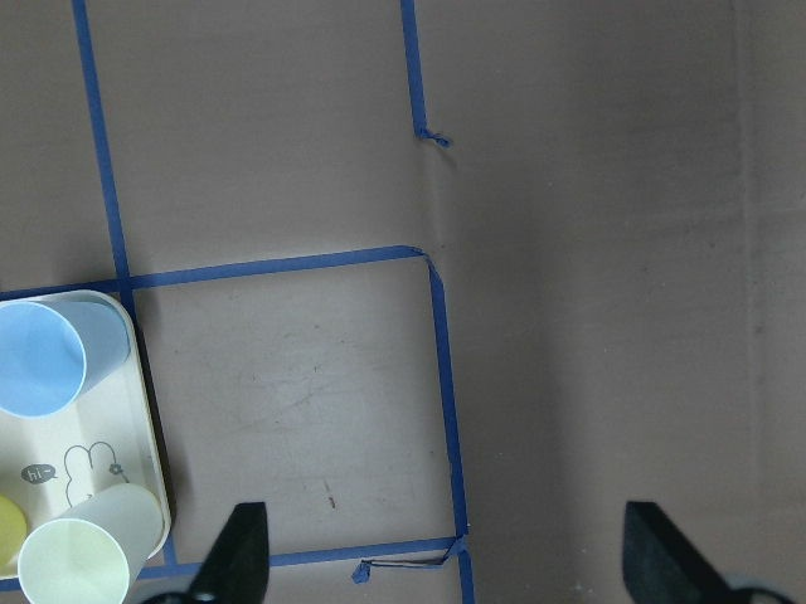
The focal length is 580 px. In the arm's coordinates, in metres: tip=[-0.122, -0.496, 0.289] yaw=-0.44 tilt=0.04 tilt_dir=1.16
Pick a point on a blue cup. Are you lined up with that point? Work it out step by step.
Blue cup: at (44, 357)
Where the gripper would land: (426, 351)
Offset right in the picture ≈ -0.283 m
Offset up in the picture ≈ 0.004 m
Picture right, in the arm's axes = (cos(yaw), sin(yaw)) = (cos(-0.44), sin(-0.44)) = (0.905, -0.426)
Picture up, in the arm's axes = (-sin(yaw), cos(yaw)) = (0.426, 0.905)
Move = offset right * picture right + offset up * picture up = -0.283 * (0.905, -0.426) + 0.004 * (0.426, 0.905) = (-0.254, 0.124) m
Target = tip + move = (-0.122, -0.496) + (-0.254, 0.124) = (-0.376, -0.372) m
Distance to move = sqrt((-0.254)^2 + 0.124^2) = 0.283 m
Lined up (within 0.02 m)? 0.283 >= 0.02, so no
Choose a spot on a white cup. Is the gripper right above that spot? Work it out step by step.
White cup: at (81, 560)
Where the gripper would land: (426, 351)
Offset right in the picture ≈ -0.267 m
Offset up in the picture ≈ -0.154 m
Picture right, in the arm's axes = (cos(yaw), sin(yaw)) = (cos(-0.44), sin(-0.44)) = (0.905, -0.426)
Picture up, in the arm's axes = (-sin(yaw), cos(yaw)) = (0.426, 0.905)
Move = offset right * picture right + offset up * picture up = -0.267 * (0.905, -0.426) + (-0.154) * (0.426, 0.905) = (-0.307, -0.026) m
Target = tip + move = (-0.122, -0.496) + (-0.307, -0.026) = (-0.429, -0.522) m
Distance to move = sqrt((-0.307)^2 + (-0.026)^2) = 0.308 m
Lined up (within 0.02 m)? 0.308 >= 0.02, so no
